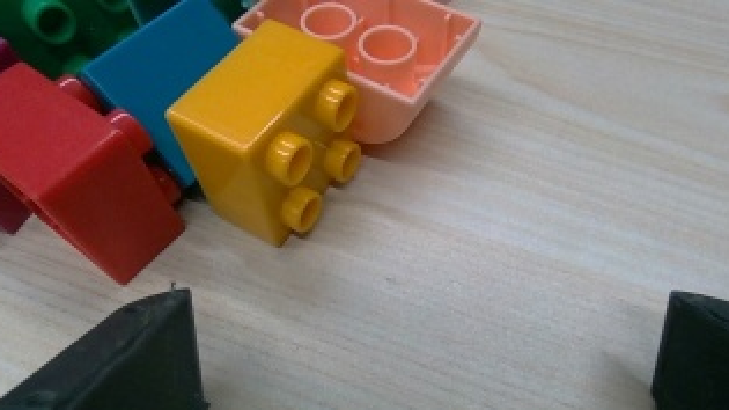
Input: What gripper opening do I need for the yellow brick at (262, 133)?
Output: about 0.040 m
